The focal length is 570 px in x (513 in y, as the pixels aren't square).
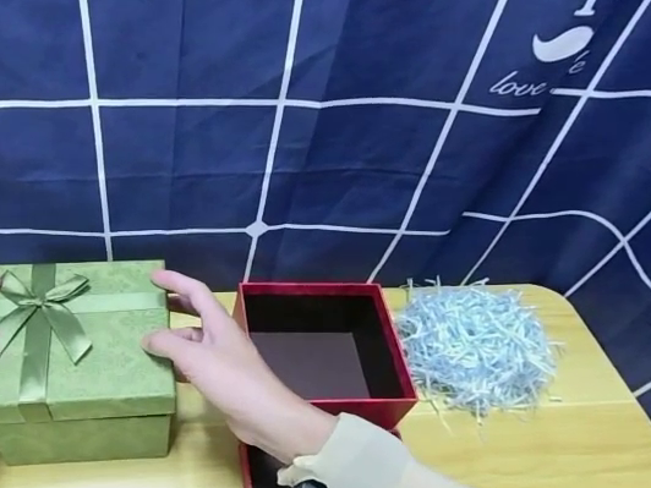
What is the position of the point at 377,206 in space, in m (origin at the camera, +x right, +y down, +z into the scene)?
(0.050, -0.042, 0.612)

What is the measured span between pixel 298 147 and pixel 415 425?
0.33m

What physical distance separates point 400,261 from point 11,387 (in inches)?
17.74

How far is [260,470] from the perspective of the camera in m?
0.47

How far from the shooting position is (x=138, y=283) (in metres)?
0.47

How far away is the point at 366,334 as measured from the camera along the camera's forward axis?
0.63 meters

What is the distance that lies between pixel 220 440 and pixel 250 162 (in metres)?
0.30

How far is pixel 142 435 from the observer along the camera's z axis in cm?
45.1

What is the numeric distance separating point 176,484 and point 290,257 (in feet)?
0.99

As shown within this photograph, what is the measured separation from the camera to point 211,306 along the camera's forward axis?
43.4 centimetres

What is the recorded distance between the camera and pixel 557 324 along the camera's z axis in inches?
29.88

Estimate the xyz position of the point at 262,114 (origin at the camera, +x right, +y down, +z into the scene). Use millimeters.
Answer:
(-56, -125, 508)

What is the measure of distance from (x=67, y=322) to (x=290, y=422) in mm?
196

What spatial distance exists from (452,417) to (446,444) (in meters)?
0.04

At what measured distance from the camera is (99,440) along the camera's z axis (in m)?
0.44

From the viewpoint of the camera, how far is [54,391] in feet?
1.23

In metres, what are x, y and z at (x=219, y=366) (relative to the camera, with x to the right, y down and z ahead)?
(-0.072, 0.093, 0.381)

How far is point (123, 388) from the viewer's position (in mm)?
392
